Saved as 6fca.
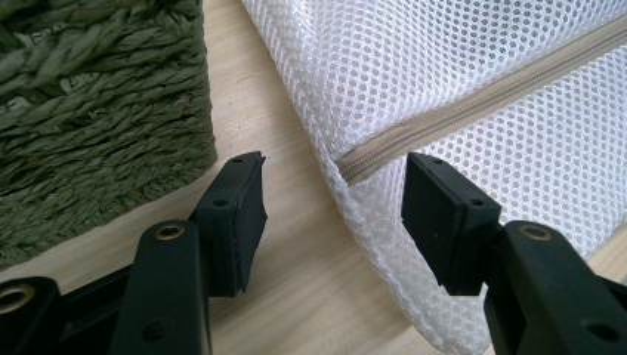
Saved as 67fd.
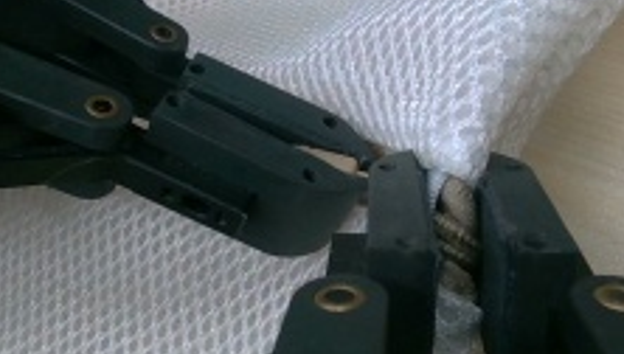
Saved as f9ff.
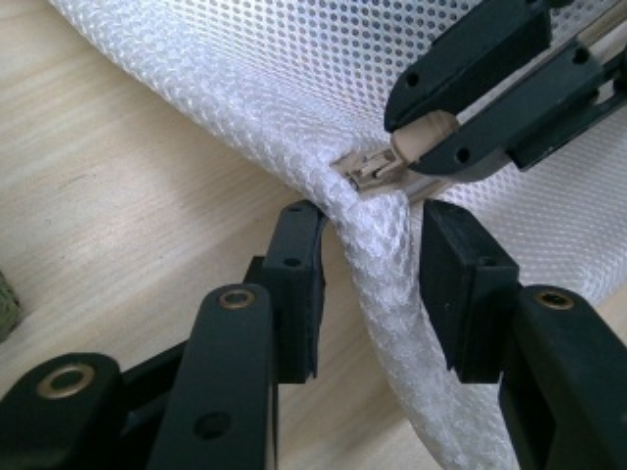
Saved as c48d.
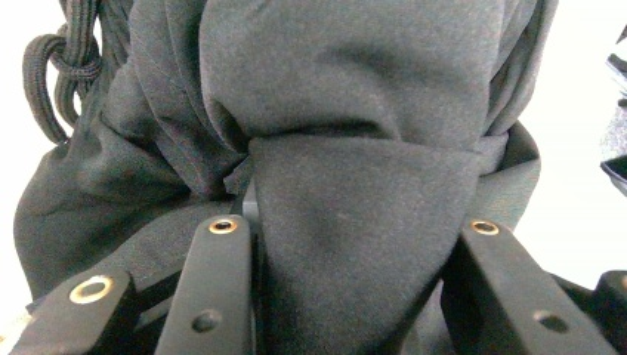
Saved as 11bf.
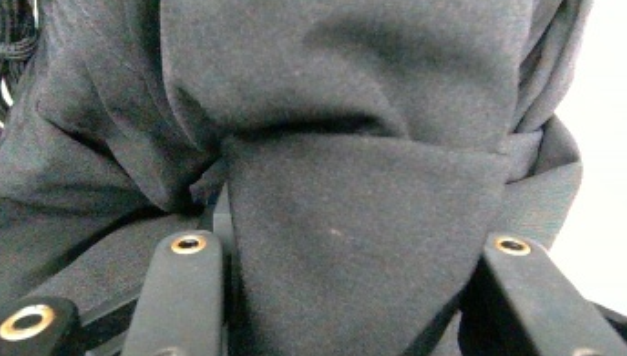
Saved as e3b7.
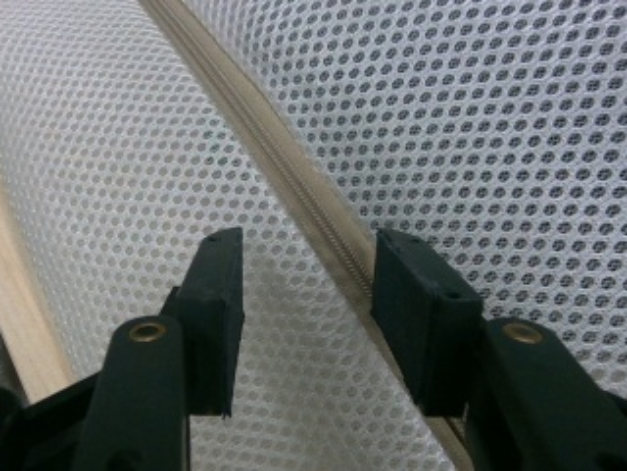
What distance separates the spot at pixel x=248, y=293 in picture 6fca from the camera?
12.5 cm.
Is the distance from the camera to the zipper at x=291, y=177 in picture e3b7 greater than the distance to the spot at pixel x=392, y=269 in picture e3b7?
Yes.
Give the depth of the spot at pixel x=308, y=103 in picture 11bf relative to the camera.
6.3 cm.
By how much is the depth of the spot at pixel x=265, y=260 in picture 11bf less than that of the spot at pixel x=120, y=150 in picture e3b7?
7.3 cm.
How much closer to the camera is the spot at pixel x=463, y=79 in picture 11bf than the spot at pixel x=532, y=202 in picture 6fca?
9.0 cm.
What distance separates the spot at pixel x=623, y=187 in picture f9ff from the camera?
16.7 cm.
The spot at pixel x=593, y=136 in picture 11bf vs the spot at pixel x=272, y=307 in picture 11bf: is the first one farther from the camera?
Yes.
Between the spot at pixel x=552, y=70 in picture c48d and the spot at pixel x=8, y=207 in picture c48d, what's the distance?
32.6 cm.
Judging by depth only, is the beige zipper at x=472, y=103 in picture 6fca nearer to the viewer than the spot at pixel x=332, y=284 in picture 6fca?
No.
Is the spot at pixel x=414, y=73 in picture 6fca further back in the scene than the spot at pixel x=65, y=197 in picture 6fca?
Yes.
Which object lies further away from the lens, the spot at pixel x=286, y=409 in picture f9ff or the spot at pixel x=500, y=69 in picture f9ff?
The spot at pixel x=286, y=409 in picture f9ff.
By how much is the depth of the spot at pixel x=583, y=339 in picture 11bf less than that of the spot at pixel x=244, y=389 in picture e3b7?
6.4 cm.
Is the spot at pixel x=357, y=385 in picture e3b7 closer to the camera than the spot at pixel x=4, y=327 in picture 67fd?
Yes.
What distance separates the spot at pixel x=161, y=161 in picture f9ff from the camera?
15.4 cm.
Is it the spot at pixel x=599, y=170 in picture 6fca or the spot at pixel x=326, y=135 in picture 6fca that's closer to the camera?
The spot at pixel x=326, y=135 in picture 6fca.
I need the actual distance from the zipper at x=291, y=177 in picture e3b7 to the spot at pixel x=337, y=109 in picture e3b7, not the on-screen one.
2.7 cm.
